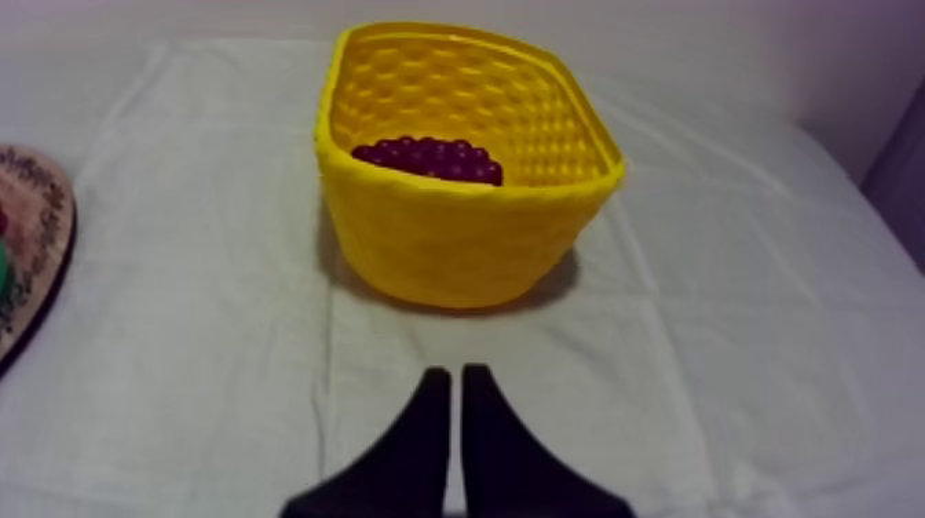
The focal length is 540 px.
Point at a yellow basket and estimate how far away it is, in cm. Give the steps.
Position in the image: (450, 243)
Endpoints: (316, 142), (607, 195)
Size in pixels = sqrt((607 - 316)**2 + (195 - 142)**2) = 296 px
True size ~ 15.9 cm
Distance from the camera = focal length * true size / size in pixels = 540 * 15.9 / 296 = 29.0 cm
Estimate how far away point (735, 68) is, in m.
0.670
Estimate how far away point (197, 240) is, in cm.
33.7
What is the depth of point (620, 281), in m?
0.386
